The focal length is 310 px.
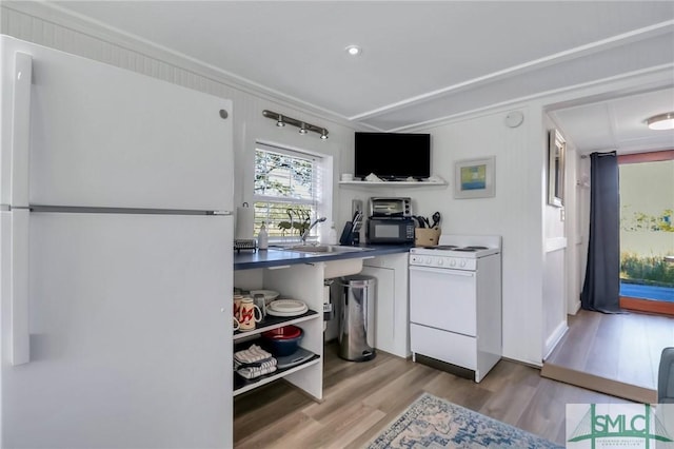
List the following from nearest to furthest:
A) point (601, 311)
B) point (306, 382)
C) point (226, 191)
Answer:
1. point (226, 191)
2. point (306, 382)
3. point (601, 311)

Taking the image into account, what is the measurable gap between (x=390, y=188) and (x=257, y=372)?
2.43 m

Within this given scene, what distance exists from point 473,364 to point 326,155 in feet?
7.20

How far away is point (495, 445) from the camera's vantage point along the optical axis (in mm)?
1641

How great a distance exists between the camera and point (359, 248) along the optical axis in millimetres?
2670

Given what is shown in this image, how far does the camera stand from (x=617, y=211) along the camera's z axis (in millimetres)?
4211

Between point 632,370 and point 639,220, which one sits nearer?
point 632,370

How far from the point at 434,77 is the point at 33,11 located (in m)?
2.33

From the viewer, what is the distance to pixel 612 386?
2195 mm

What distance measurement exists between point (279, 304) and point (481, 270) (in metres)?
1.54

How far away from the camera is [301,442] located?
5.45 feet

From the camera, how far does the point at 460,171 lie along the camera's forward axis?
9.90 feet

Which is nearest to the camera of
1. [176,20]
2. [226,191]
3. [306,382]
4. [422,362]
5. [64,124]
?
[64,124]

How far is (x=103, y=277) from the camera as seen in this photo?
3.50ft

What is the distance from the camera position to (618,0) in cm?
147

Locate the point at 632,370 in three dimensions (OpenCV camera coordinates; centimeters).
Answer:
(232, 115, 244)

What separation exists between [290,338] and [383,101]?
6.83ft

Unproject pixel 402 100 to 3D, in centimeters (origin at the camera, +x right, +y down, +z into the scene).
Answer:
(57, -108, 270)

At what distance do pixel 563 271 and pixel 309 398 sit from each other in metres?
3.07

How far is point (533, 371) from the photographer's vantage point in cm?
249

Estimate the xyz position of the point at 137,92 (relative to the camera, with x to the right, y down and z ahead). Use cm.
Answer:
(-73, -48, 113)

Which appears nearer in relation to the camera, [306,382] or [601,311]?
[306,382]
